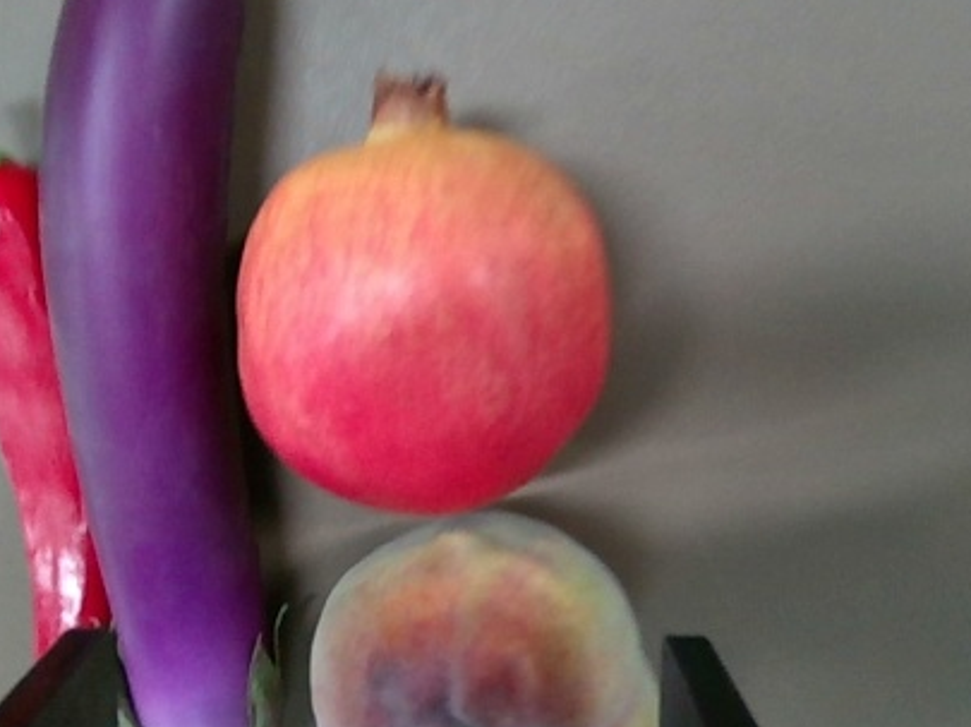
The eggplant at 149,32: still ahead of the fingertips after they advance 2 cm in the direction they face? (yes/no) yes
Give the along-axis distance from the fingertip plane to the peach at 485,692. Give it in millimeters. 7 mm more.
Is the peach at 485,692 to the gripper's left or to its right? I'd say right.
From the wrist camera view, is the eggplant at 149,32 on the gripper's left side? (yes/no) yes
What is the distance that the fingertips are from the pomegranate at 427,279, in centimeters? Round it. The gap is 7 cm.
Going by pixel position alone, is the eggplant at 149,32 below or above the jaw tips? The eggplant at 149,32 appears above the jaw tips in the image.
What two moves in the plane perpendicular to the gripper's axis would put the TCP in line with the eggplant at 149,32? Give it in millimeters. Move the gripper 53 mm to the left and 115 mm up.
